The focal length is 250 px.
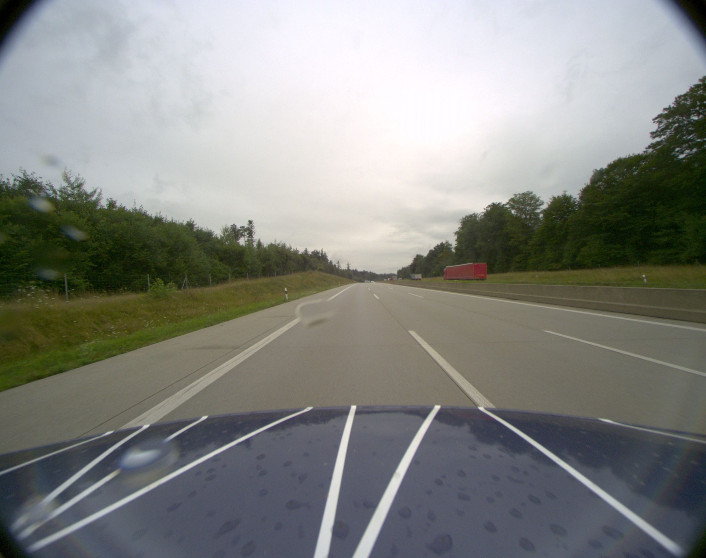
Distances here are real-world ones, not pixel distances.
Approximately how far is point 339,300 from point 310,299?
3172 millimetres

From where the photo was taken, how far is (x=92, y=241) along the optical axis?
77.7ft

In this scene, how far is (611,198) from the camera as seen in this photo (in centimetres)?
4174

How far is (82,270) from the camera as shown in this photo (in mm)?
19583

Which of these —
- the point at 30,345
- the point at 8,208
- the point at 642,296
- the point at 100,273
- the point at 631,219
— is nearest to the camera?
the point at 30,345

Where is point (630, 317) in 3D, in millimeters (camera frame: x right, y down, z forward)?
(10044, 1281, 9028)

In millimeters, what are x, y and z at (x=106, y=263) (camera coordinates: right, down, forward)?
(-24420, -1747, 24372)

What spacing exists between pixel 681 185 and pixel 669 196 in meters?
4.33

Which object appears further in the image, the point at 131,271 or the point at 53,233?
the point at 131,271

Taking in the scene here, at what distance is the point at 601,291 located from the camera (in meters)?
10.2

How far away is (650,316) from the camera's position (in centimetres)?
841

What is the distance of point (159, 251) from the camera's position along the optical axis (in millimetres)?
26663

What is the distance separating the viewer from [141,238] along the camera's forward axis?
26.4 metres

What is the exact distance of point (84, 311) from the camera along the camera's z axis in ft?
31.1

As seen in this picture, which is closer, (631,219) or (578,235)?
(631,219)

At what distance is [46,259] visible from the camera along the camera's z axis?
664 inches

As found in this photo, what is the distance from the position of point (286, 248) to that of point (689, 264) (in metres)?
81.6

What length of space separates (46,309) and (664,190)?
232ft

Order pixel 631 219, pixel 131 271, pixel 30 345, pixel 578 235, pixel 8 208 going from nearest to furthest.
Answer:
pixel 30 345, pixel 8 208, pixel 131 271, pixel 631 219, pixel 578 235

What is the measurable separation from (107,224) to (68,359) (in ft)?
88.8

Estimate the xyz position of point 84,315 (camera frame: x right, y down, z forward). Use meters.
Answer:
(-10.09, 1.28, 9.27)

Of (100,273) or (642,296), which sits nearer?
(642,296)

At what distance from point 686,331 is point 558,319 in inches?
109
